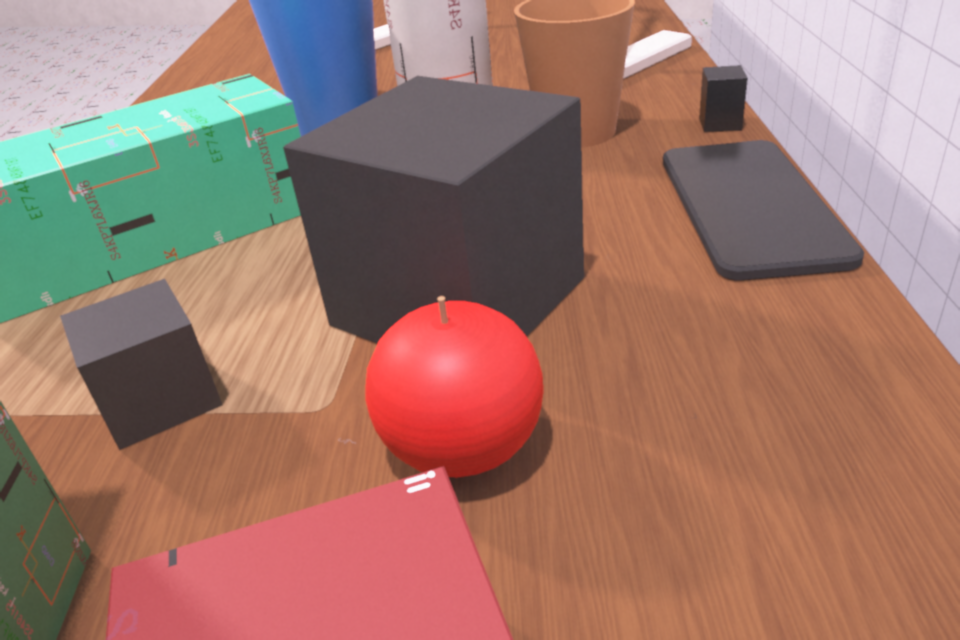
At what distance from the camera does the block at (723, 98) appear?
It's roughly 0.522 m from the lens.
The block at (723, 98) from the box at (443, 203), distance?
0.306 m
Depth to pixel (284, 508), please.
Close to 0.294 m.
Tell me the distance from the viewpoint to the phone at (758, 212).
Close to 0.424 m.
Check whether the distance from the camera to the box at (443, 203) is below 0.1 m. Return a boolean.
false
Measure how much further back pixel (897, 126) is relative to pixel (121, 287).
Pixel (897, 126) is farther by 0.304 m.
What's the range from the camera to pixel (642, 1)?
Around 0.829 m.
